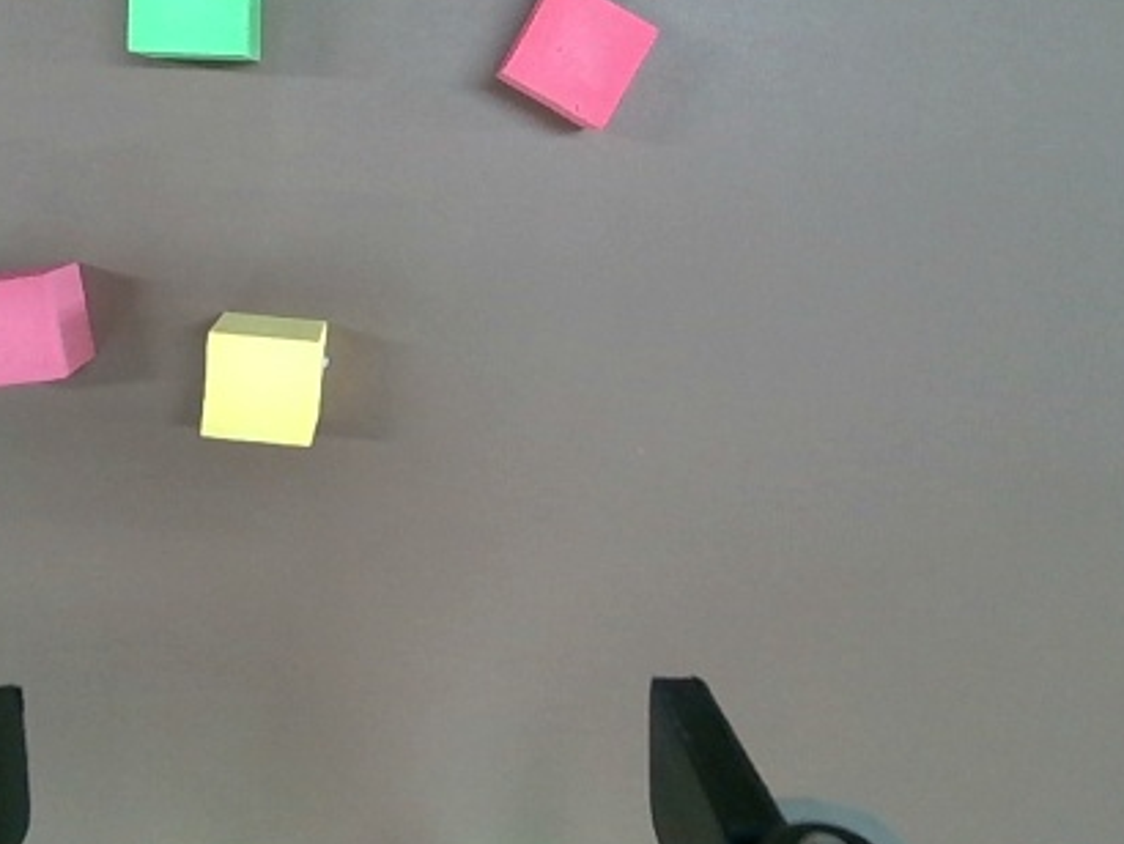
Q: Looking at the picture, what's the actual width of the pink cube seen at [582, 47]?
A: ~0.062m
